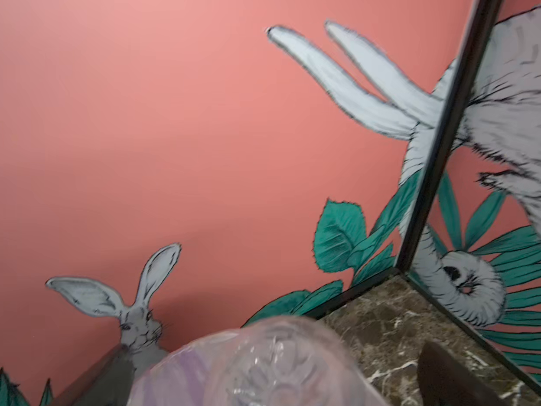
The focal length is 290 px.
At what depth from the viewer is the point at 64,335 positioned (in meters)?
0.417

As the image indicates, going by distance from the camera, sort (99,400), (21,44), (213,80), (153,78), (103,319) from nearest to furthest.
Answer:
(99,400), (21,44), (153,78), (213,80), (103,319)

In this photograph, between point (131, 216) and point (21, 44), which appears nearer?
point (21, 44)

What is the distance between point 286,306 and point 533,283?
1.618ft

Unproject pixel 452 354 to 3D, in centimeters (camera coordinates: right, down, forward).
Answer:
(37.6, 29.0, 61.1)

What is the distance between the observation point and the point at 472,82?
1.876 feet

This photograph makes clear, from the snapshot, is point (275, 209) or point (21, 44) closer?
point (21, 44)

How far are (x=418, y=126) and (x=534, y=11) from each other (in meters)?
0.238

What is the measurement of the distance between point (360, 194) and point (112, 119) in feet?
1.567

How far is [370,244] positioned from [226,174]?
0.446 meters

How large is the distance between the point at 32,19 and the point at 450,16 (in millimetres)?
617

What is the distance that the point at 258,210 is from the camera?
19.70 inches

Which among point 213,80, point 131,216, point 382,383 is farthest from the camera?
point 382,383

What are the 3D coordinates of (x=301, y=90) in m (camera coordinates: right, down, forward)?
(0.046, -0.160, 0.438)

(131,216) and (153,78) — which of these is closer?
(153,78)

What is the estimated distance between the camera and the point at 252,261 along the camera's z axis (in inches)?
21.55

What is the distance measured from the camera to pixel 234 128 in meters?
0.412

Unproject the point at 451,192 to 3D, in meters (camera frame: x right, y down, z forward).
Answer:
(0.421, -0.023, 0.675)

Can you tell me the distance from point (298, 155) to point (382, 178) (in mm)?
243

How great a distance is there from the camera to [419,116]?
23.54 inches

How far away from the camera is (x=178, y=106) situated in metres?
0.361

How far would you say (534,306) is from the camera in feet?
1.925

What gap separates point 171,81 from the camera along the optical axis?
0.346 meters
